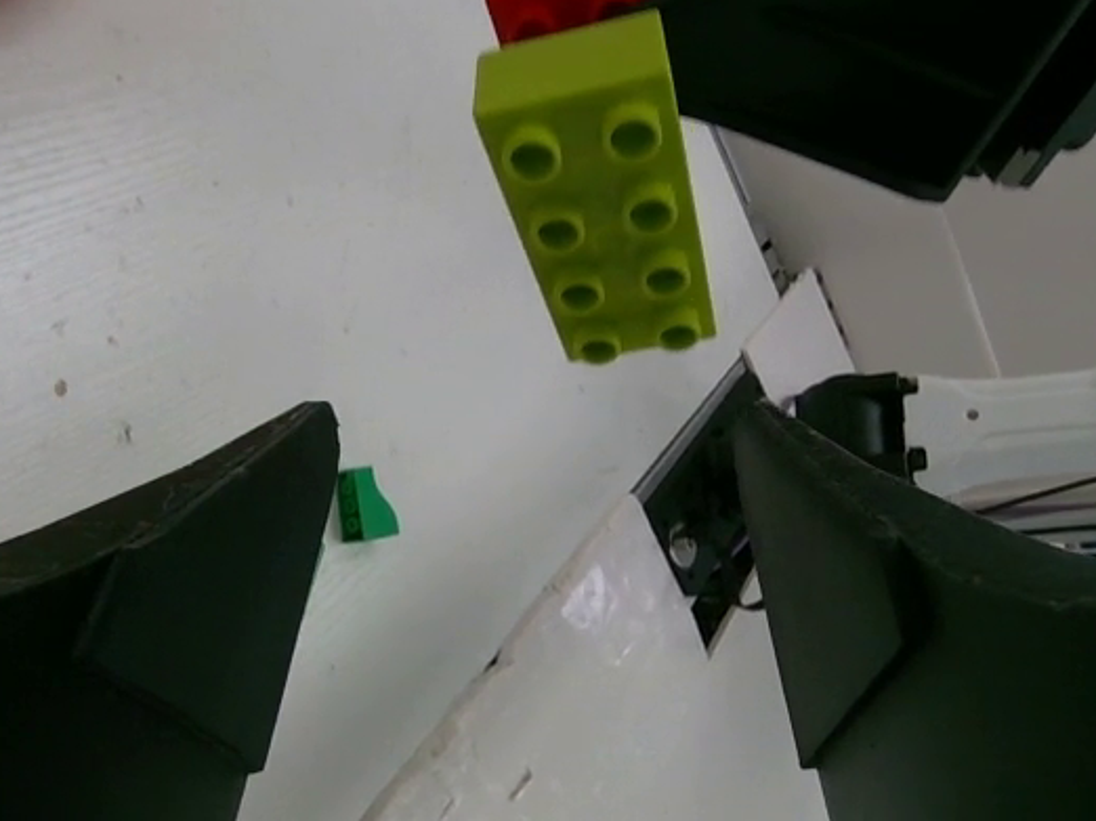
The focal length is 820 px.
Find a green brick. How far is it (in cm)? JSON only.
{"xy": [572, 108], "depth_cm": 12.4}
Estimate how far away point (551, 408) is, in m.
0.479
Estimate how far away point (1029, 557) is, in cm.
7.6
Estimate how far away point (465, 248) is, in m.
0.454
